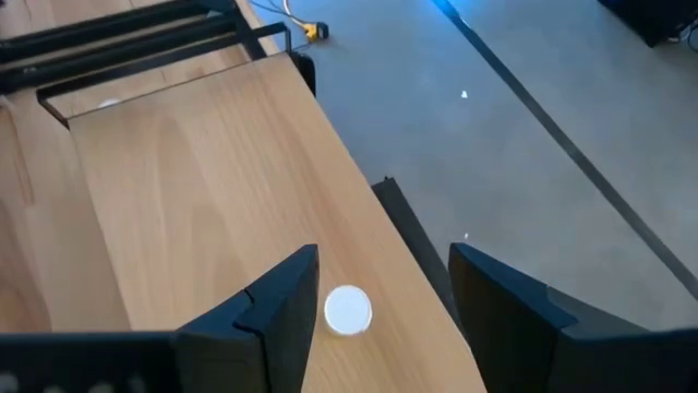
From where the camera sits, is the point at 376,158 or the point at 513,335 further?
the point at 376,158

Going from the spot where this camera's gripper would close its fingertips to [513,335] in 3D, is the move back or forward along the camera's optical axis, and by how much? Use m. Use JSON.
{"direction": "back", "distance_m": 0.038}

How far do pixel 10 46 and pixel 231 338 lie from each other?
63.9 centimetres

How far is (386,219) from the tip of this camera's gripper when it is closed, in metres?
0.177

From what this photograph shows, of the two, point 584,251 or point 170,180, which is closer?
point 170,180

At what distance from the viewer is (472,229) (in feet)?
4.603

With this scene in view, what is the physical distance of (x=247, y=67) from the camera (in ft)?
1.097

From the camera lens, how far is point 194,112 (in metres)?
0.306

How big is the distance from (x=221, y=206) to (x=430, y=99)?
153.6cm

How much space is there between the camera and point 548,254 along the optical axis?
1394 mm

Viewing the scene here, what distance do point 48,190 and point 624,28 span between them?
2742mm

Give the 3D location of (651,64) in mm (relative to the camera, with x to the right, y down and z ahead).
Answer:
(1657, -737, 1963)

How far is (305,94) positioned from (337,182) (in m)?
0.096

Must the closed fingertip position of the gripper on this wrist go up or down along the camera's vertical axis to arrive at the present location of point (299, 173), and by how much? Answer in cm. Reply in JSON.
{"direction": "up", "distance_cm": 3.8}

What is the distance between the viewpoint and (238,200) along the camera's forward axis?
0.910 ft

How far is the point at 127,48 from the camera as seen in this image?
49.5 centimetres

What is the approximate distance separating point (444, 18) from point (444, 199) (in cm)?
111.0

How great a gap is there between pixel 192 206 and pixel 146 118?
0.095m

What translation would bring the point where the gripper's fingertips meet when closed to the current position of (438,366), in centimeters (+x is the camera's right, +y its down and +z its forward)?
(4.7, 9.9, 13.5)

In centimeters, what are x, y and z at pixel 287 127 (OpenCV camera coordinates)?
(-6.0, -6.1, 31.1)

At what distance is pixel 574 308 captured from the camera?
2.57 inches

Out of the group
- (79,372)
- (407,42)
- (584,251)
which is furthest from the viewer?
(407,42)

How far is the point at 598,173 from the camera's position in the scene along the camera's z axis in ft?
5.237

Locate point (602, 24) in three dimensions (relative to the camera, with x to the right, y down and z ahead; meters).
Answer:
(1.455, -1.014, 2.065)

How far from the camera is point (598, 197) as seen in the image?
1541mm

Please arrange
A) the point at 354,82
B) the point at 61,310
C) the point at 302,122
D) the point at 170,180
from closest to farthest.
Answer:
1. the point at 170,180
2. the point at 302,122
3. the point at 61,310
4. the point at 354,82
